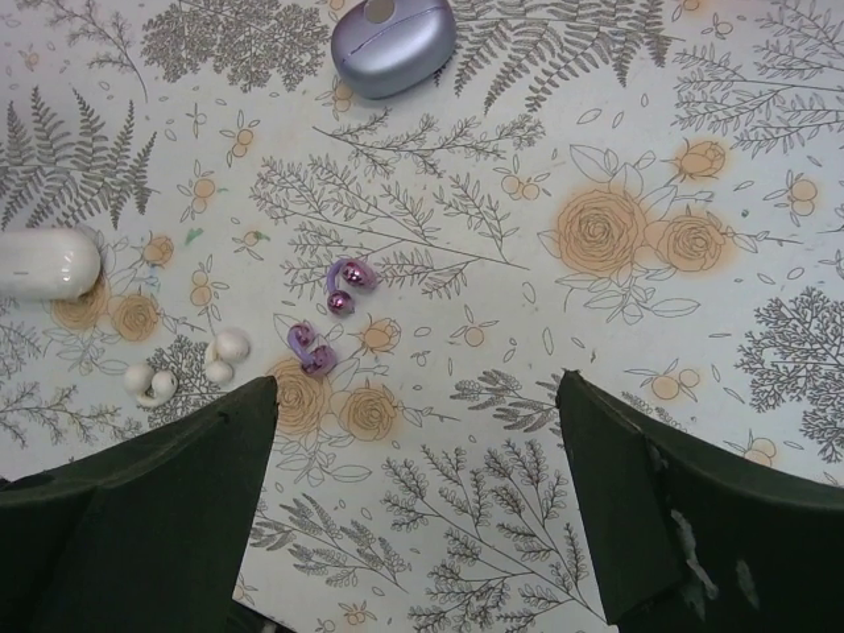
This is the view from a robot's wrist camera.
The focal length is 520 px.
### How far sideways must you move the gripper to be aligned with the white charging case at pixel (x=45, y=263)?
20.3 cm to the left

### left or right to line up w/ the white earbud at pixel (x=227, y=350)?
left

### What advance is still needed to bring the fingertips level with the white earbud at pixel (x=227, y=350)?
approximately 7.7 cm

